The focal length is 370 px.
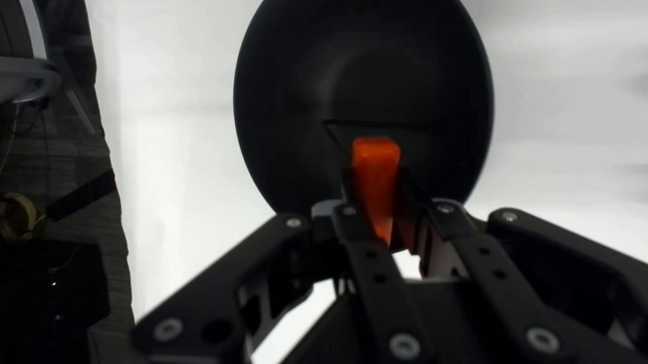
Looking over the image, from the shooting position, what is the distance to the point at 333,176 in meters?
0.295

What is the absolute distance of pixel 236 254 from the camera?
0.105m

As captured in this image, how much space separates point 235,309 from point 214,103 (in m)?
0.298

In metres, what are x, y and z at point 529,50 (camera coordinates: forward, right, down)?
(0.262, 0.144, -0.094)

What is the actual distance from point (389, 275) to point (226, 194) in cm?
29.6

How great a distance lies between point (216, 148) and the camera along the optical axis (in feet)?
1.175

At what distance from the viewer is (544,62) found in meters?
0.260

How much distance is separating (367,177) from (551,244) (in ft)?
0.245

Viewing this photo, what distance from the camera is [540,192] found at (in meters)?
0.273

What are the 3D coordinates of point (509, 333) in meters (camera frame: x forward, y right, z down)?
(0.069, 0.034, 0.028)

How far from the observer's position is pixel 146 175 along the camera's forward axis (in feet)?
1.287

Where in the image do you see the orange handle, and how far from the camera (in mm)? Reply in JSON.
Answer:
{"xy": [377, 160], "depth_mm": 159}

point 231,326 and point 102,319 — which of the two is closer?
point 231,326

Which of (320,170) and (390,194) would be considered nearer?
(390,194)

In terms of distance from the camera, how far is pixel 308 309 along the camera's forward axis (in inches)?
13.99

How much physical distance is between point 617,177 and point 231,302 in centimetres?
28.2

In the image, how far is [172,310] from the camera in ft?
0.276

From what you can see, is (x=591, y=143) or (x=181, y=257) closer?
(x=591, y=143)
